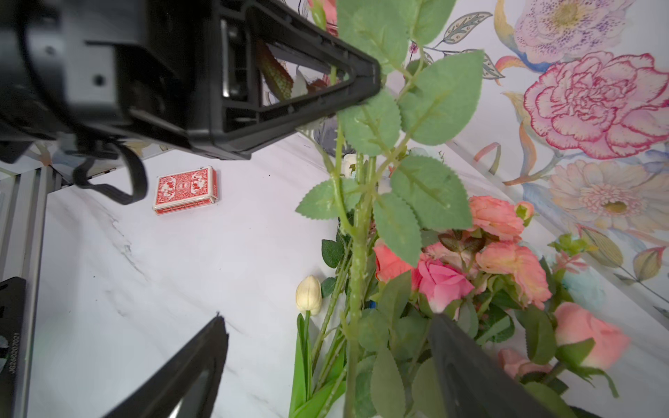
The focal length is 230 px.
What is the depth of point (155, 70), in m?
0.078
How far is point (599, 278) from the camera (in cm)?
28.7
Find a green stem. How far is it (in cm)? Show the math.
Location: (561, 366)
Opposite edges: (543, 384), (564, 363)
Span in pixels = √((564 − 543)² + (384 − 363)²) = 30 px
Actual span ≈ 2.8 cm
Depth = focal length × actual span / span in pixels = 230 × 2.8 / 30 = 21.5 cm
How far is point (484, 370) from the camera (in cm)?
7.0
